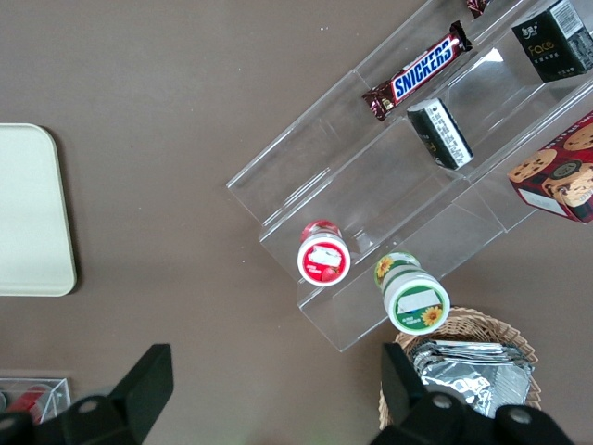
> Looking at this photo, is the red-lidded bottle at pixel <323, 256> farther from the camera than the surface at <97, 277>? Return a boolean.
false
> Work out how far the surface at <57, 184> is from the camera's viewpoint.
529 millimetres
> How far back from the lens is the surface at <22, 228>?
550 millimetres
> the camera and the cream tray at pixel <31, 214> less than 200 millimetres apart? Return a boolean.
false
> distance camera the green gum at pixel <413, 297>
311 millimetres
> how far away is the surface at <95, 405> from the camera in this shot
95 millimetres
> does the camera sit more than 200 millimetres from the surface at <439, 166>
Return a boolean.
true
